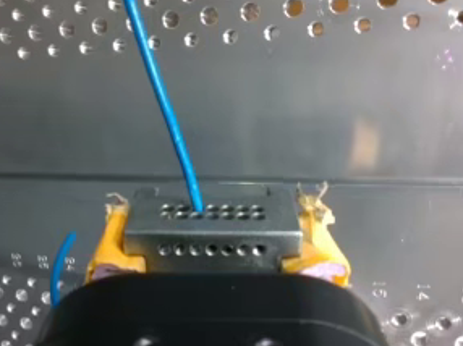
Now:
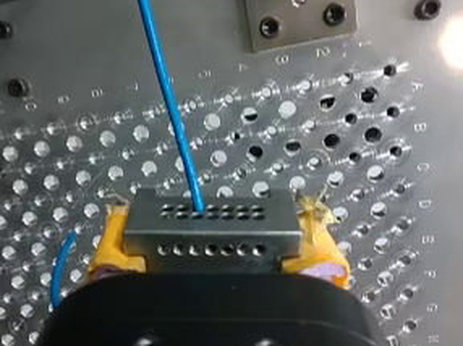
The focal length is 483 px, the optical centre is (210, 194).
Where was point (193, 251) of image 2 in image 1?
moved
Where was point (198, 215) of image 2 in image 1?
moved
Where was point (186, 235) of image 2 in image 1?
moved
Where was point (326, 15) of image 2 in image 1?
out of view
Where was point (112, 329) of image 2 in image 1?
on the gripper
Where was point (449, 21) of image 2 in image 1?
out of view
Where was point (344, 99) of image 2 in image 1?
out of view
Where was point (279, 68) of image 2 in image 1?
out of view
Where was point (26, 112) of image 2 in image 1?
out of view
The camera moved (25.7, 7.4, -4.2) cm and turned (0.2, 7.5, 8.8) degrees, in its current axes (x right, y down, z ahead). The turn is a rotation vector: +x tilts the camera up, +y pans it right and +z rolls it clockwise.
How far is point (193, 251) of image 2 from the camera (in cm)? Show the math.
Match in image 1: it moved, so can't triangulate
Depth ≈ 12.0 cm
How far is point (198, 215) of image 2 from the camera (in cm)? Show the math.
Match in image 1: it moved, so can't triangulate
Depth ≈ 12.3 cm
